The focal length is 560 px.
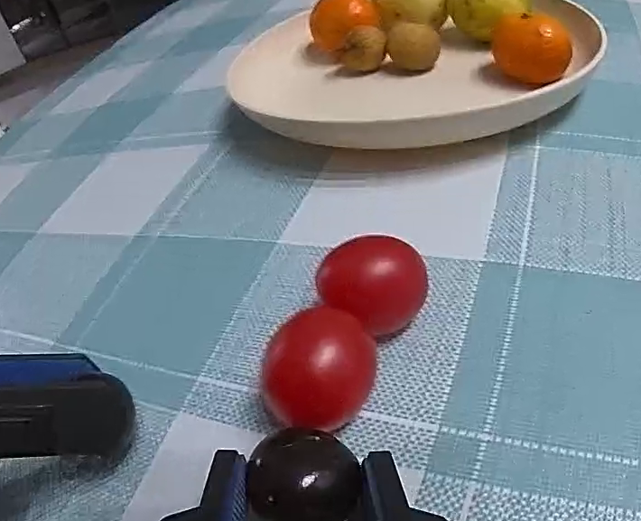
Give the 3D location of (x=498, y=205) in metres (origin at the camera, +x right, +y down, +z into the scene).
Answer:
(0.065, -0.021, 0.195)

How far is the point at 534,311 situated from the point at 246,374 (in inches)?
3.50

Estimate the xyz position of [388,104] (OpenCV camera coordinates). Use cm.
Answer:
(3.3, -7.7, 26.4)

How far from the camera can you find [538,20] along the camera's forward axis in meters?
0.229

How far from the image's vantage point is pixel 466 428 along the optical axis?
134 millimetres

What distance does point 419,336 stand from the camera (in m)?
0.160

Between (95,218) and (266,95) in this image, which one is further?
(266,95)

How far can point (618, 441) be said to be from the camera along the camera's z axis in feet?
0.392

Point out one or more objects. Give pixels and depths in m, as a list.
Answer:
- cream plate (366, 123): 0.203 m

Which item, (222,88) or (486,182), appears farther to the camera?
(222,88)

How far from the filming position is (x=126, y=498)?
142 mm

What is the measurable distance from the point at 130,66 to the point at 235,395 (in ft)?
1.299

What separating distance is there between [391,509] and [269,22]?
0.426 m

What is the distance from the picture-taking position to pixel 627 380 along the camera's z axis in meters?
0.131

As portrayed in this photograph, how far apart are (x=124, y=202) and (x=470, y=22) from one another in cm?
20.7

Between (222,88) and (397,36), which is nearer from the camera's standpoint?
(397,36)

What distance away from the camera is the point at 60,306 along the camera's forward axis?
0.218 m

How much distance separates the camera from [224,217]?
0.761 ft
